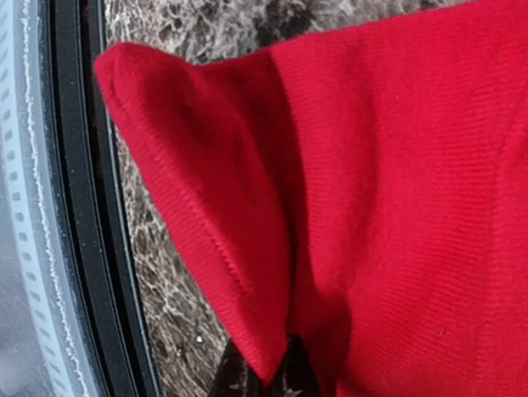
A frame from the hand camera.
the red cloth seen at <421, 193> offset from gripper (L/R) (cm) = 2.3 right
